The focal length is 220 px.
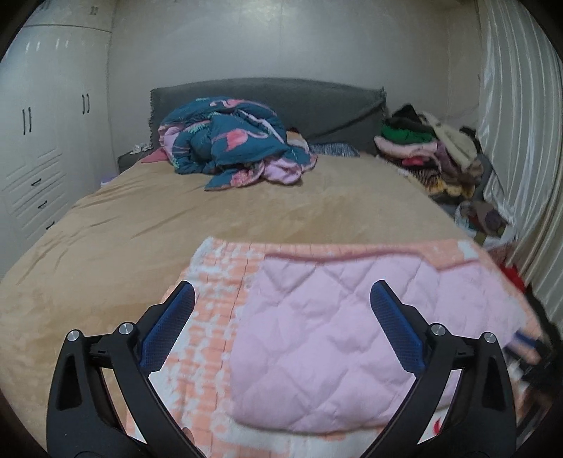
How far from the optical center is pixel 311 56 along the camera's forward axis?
1.532m

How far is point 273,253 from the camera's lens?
0.545 m

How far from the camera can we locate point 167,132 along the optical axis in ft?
4.081

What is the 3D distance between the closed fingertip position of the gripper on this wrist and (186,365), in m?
0.288

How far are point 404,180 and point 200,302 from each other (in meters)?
1.296

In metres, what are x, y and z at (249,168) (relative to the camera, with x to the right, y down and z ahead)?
(-0.149, -0.267, 0.994)

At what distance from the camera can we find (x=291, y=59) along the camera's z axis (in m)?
1.555

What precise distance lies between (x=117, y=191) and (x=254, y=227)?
33.25 inches

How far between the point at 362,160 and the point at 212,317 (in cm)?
151.9

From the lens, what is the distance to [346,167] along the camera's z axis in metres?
1.317

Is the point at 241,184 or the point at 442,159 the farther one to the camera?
the point at 442,159

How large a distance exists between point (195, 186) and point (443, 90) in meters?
2.608

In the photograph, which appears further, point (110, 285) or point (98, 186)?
point (98, 186)

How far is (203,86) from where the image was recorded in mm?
1549

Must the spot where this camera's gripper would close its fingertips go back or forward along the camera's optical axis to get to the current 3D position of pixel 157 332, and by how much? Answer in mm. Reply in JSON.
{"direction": "back", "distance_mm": 63}

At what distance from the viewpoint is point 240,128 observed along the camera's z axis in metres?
0.992

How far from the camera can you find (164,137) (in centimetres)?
124.4

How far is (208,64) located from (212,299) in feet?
6.810

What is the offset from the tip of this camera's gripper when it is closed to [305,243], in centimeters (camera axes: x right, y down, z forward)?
(6.8, 1.8, 46.7)

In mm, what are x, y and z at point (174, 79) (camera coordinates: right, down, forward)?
(-1040, -1418, 1575)

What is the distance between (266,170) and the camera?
971 millimetres

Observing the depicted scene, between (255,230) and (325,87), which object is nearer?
(255,230)

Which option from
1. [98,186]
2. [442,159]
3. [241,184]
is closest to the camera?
[241,184]

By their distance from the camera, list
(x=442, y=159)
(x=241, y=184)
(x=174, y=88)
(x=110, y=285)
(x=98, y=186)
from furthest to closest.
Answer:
(x=98, y=186)
(x=174, y=88)
(x=442, y=159)
(x=241, y=184)
(x=110, y=285)

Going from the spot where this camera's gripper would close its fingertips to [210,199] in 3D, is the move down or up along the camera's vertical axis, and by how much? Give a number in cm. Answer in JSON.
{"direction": "up", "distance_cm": 13.6}

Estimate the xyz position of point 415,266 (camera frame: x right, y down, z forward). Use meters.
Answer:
(0.334, 0.103, 0.458)

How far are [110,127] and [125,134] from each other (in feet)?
0.921
